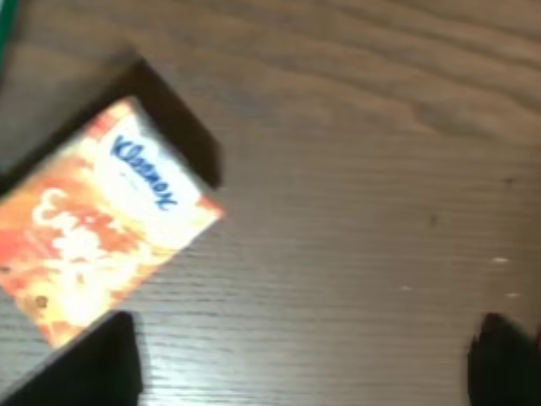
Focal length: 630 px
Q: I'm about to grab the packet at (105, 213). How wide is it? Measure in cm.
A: 7.0 centimetres
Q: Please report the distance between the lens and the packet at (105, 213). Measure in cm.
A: 20.4 centimetres
